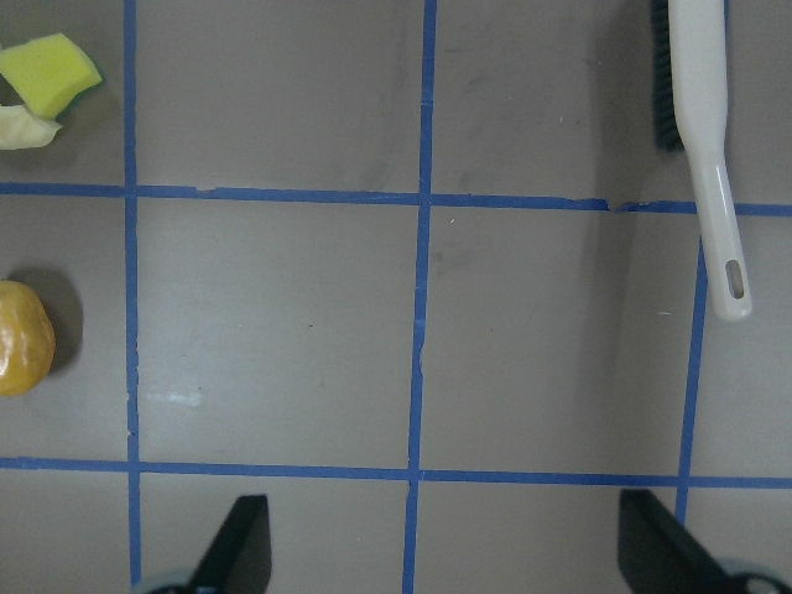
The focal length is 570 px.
The gripper is lined up with the beige hand brush at x=712, y=137 once it moves 21.7 centimeters to the right and 15.1 centimeters up.
The approach depth from the fingertips to the beige hand brush at x=712, y=137 is about 27.3 centimeters.
